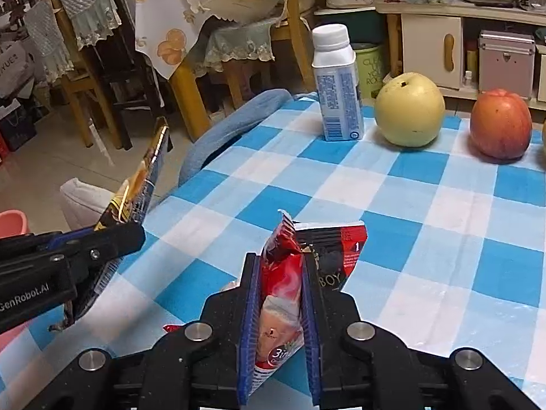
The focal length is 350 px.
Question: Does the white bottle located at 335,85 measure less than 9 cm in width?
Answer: yep

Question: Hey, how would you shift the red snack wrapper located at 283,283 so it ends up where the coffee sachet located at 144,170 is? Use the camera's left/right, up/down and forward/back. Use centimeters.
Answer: left by 8.8, up by 4.2, forward by 8.6

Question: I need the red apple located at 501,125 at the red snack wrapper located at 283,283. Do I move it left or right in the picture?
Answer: left

